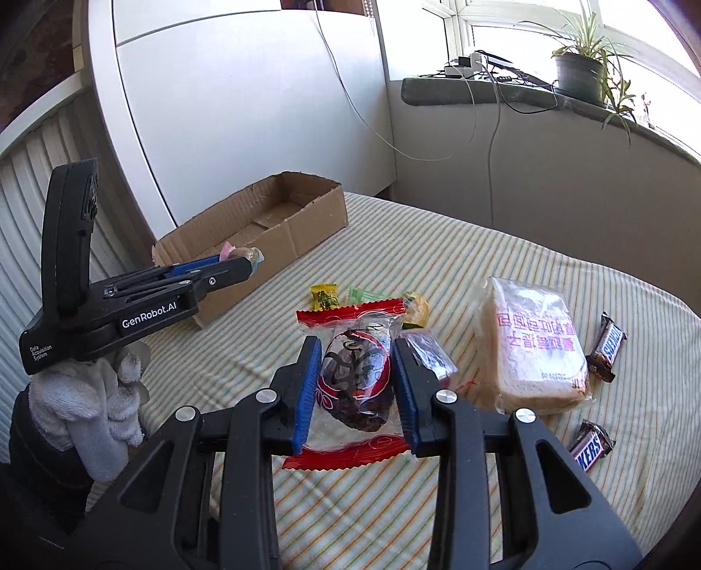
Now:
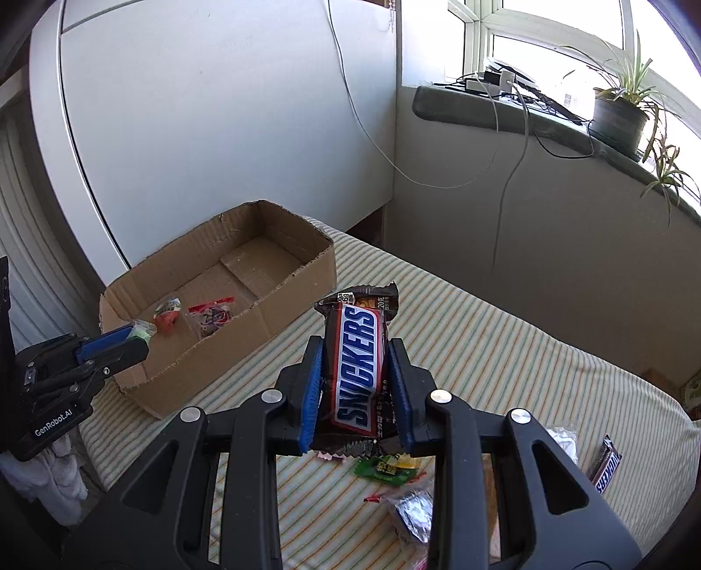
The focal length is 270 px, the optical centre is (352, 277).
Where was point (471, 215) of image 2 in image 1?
[465, 181]
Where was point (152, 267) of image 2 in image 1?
[196, 226]
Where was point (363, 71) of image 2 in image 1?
[355, 71]
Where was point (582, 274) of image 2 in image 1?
[574, 218]
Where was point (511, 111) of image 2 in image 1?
[482, 85]
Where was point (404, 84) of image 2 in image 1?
[391, 79]
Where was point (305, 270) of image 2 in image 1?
[319, 201]
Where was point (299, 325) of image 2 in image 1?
[320, 250]
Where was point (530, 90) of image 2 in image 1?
[506, 69]
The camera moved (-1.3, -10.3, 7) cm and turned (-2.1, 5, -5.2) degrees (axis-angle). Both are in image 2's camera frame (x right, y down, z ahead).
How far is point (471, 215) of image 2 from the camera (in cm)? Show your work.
Match in image 1: (465, 181)
Lens distortion: too large to triangulate
Estimated depth ≈ 56.8 cm
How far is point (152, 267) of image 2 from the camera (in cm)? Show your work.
Match in image 1: (196, 226)
Lens distortion: too large to triangulate
Estimated depth ≈ 26.7 cm
